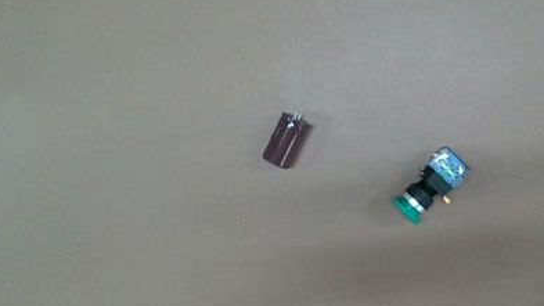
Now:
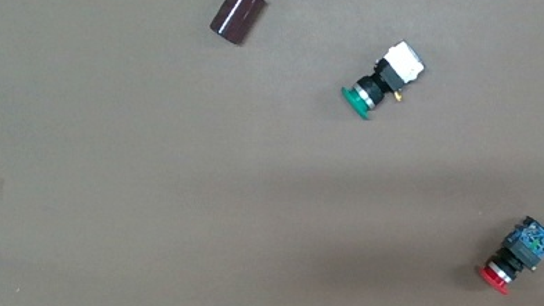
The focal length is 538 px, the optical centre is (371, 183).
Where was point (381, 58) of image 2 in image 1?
[426, 166]
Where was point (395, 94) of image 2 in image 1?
[443, 198]
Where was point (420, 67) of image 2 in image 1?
[464, 169]
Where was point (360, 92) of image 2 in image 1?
[410, 200]
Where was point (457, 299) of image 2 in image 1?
out of view
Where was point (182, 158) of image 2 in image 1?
[248, 278]
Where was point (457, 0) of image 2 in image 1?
[491, 100]
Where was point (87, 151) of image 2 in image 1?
[160, 281]
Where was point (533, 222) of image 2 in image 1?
out of view
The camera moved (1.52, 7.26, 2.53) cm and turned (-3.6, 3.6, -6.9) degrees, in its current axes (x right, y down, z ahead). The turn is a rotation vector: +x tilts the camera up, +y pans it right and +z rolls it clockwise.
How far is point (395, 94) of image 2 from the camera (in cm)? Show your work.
Same point in image 1: (443, 198)
Lens distortion: small
With the camera's turn undone = (443, 198) rotated by (3.6, -3.6, 6.9) degrees = (409, 171)
Shift in y = 171 − 94 = 77 px
Pixels from centre = 171 − 183 = -12 px
Depth = (focal length × move down − pixels from centre × move ahead) ÷ shift = (538 × 7.26 − (-12) × 2.53) ÷ 77 = (3905.88 − (-30.36)) ÷ 77 = 3936.24 ÷ 77 = 51.1 cm
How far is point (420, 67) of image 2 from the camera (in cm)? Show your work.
Same point in image 1: (464, 169)
Lens distortion: small
With the camera's turn undone = (464, 169) rotated by (3.6, -3.6, 6.9) degrees = (433, 145)
Shift in y = 145 − 67 = 78 px
Pixels from centre = 145 − 183 = -38 px
Depth = (focal length × move down − pixels from centre × move ahead) ÷ shift = (538 × 7.26 − (-38) × 2.53) ÷ 78 = (3905.88 − (-96.14)) ÷ 78 = 4002.02 ÷ 78 = 51.3 cm
